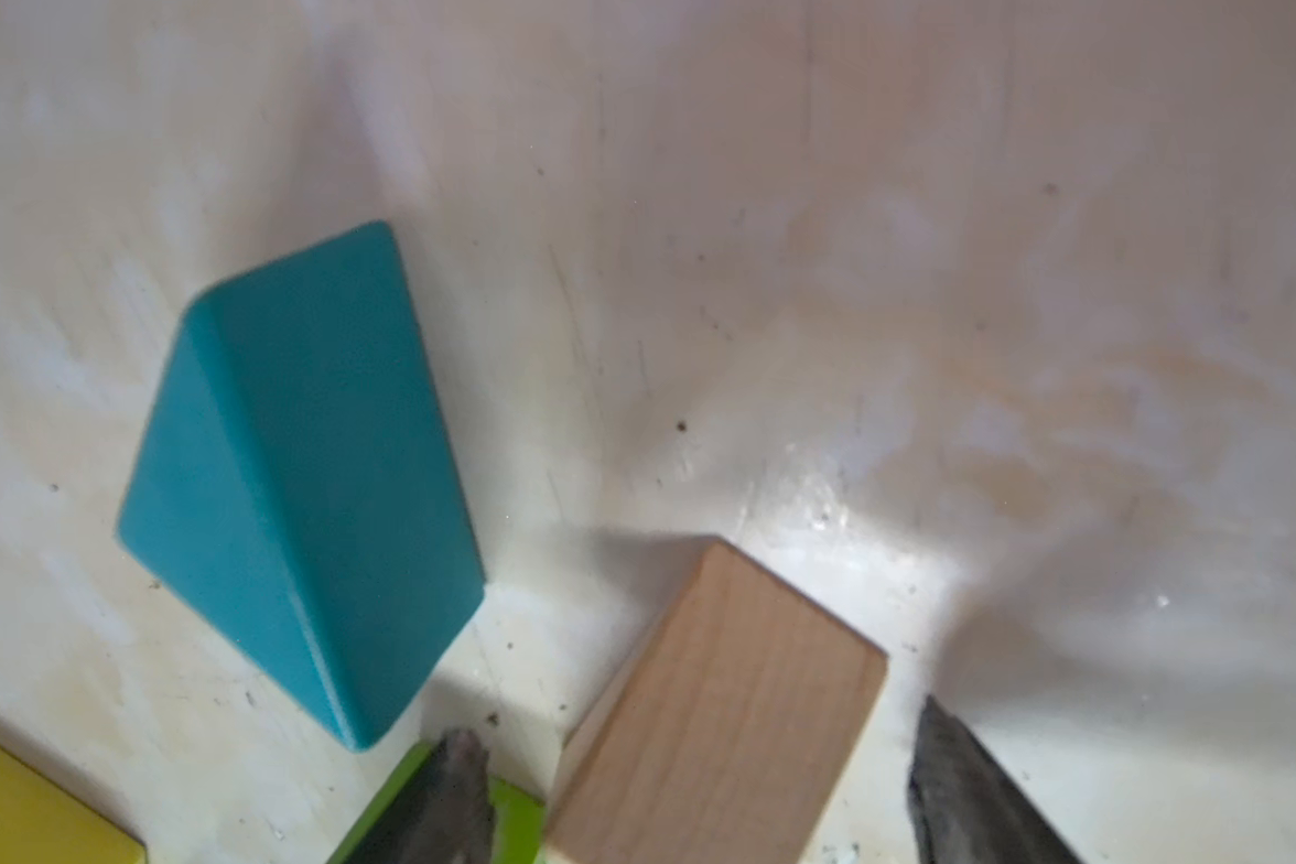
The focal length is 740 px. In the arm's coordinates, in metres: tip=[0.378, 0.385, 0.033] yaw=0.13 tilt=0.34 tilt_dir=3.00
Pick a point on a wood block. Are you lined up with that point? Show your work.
Wood block: pixel (715, 758)
Spot straight below the gripper: (705, 764)
Gap right in the picture: about 0.004 m
Gap up in the picture: about 0.011 m
Picture right, in the arm's axes = (cos(yaw), sin(yaw)) = (cos(0.13), sin(0.13)) = (0.992, 0.130)
Picture up, in the arm's axes = (-sin(yaw), cos(yaw)) = (-0.130, 0.992)
Move = gap right * picture right + gap up * picture up = 0.004 * (0.992, 0.130) + 0.011 * (-0.130, 0.992) = (0.003, 0.011) m
Target = tip + move = (0.378, 0.385) + (0.003, 0.011) = (0.381, 0.396) m
Distance to move = sqrt(0.003^2 + 0.011^2) = 0.011 m
Lined up (within 0.02 m)? 0.011 < 0.02, so yes
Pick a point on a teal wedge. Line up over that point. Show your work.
Teal wedge: pixel (310, 484)
Spot straight below the gripper: (705, 764)
Gap right in the picture: about -0.043 m
Gap up in the picture: about 0.037 m
Picture right, in the arm's axes = (cos(yaw), sin(yaw)) = (cos(0.13), sin(0.13)) = (0.992, 0.130)
Picture up, in the arm's axes = (-sin(yaw), cos(yaw)) = (-0.130, 0.992)
Move = gap right * picture right + gap up * picture up = -0.043 * (0.992, 0.130) + 0.037 * (-0.130, 0.992) = (-0.047, 0.031) m
Target = tip + move = (0.378, 0.385) + (-0.047, 0.031) = (0.331, 0.416) m
Distance to move = sqrt((-0.047)^2 + 0.031^2) = 0.056 m
Lined up already (within 0.02 m)? 0.056 >= 0.02, so no
